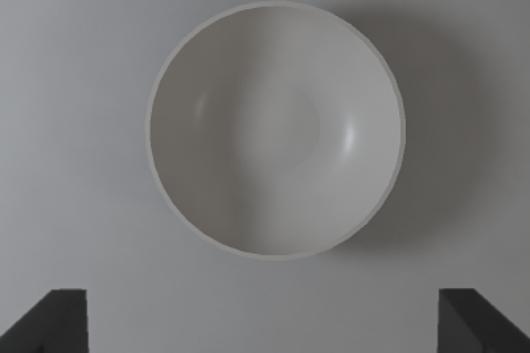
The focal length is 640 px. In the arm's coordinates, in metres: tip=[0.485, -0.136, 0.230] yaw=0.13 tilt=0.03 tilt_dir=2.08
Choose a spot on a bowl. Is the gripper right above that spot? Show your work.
Bowl: at (275, 130)
Going straight down, the gripper lands at: (265, 150)
Offset right in the image: about 0.006 m
Offset up in the image: about 0.013 m
Image right, in the arm's axes = (cos(yaw), sin(yaw)) = (cos(0.13), sin(0.13)) = (0.992, 0.130)
Image up, in the arm's axes = (-sin(yaw), cos(yaw)) = (-0.130, 0.992)
Move = offset right * image right + offset up * image up = 0.006 * (0.992, 0.130) + 0.013 * (-0.130, 0.992) = (0.004, 0.014) m
New position = tip + move = (0.485, -0.136) + (0.004, 0.014) = (0.489, -0.122) m
Distance to move = sqrt(0.004^2 + 0.014^2) = 0.015 m
Lined up (within 0.02 m)? 0.015 < 0.02, so yes
